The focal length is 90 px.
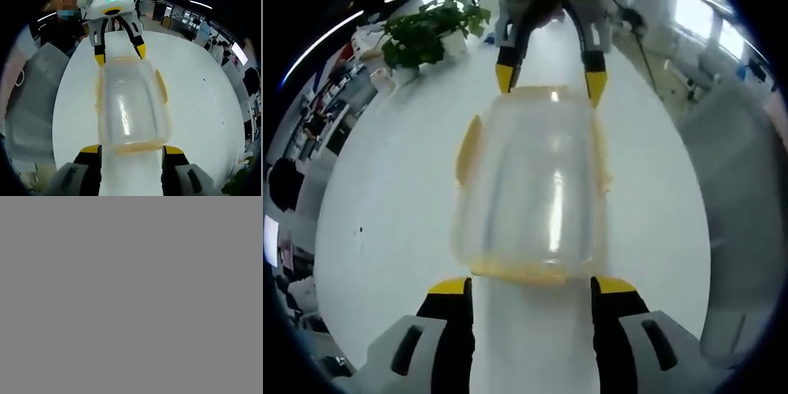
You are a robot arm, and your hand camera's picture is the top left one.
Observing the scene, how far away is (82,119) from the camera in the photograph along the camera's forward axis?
182 mm

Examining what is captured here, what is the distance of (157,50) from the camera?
318mm

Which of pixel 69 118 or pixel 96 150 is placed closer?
pixel 96 150

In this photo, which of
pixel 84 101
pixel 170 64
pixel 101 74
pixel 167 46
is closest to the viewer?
pixel 84 101

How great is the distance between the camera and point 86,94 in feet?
0.69

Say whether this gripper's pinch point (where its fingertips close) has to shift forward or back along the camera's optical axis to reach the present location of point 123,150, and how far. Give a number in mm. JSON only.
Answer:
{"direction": "forward", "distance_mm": 34}

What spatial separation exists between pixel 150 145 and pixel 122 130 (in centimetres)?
6.8

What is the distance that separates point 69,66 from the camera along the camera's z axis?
26.2 cm

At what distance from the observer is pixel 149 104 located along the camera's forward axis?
0.21 metres

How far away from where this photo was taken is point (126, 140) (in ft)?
0.56

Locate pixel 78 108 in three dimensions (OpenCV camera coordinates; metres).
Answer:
(-0.137, 0.009, 0.193)

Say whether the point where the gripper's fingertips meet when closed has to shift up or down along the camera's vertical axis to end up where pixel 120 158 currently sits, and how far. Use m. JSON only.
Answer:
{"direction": "down", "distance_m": 0.055}

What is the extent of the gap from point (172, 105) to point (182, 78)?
0.408 ft

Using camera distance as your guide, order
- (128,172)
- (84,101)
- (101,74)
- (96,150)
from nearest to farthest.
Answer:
(96,150) → (128,172) → (84,101) → (101,74)

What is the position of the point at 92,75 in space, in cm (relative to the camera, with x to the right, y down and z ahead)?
(-12.0, -9.2, 23.9)

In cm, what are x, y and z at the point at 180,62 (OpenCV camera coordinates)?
(21.4, -18.5, 29.6)

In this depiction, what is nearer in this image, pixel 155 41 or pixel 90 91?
pixel 90 91

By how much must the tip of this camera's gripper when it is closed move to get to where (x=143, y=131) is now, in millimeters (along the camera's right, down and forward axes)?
(15, 4, 52)

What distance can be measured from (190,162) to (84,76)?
39.8 centimetres

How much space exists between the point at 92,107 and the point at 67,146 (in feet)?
0.41

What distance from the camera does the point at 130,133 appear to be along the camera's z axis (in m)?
0.18

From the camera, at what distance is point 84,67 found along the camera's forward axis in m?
0.26

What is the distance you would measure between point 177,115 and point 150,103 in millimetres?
81

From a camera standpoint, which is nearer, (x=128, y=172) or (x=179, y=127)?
(x=128, y=172)

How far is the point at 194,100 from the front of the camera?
0.724 ft

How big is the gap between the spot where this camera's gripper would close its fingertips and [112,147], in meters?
0.07

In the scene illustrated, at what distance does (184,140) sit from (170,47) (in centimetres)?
43.3
